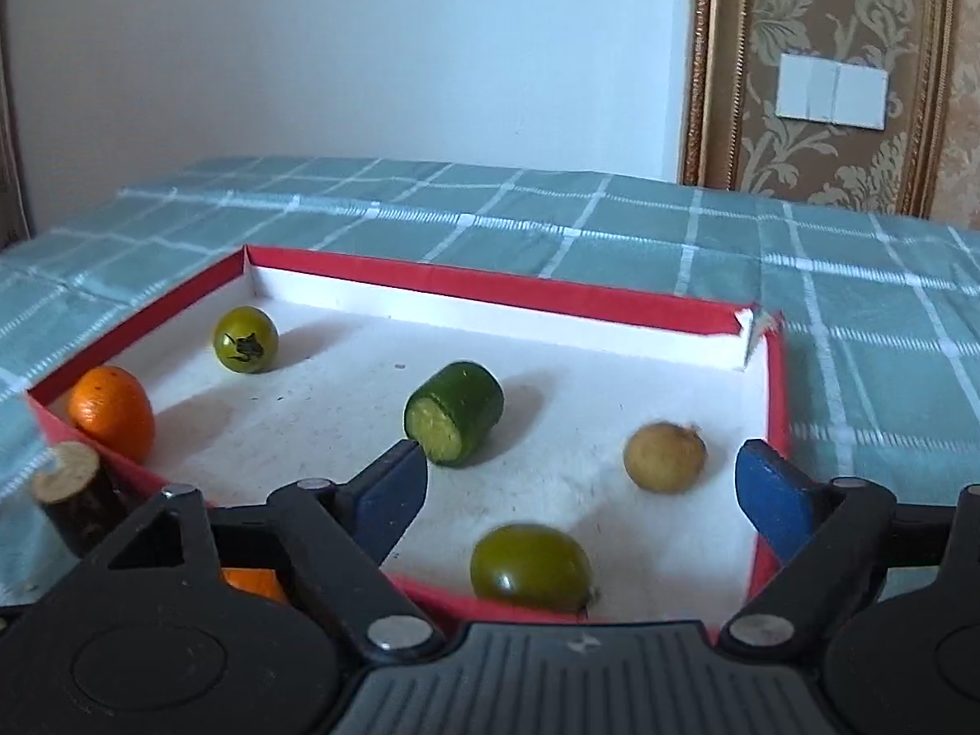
<question>The longan and the red box: which of them is farther from the lens?</question>
<answer>The red box.</answer>
<question>Would the longan go between two walls 50 mm apart? (Y/N)</question>
<answer>Y.</answer>
<question>dist the green tomato @ (531, 567) to the longan @ (665, 455)?</question>
<answer>71 mm.</answer>
<question>Depth to the green tomato, please.</question>
<answer>164 mm.</answer>
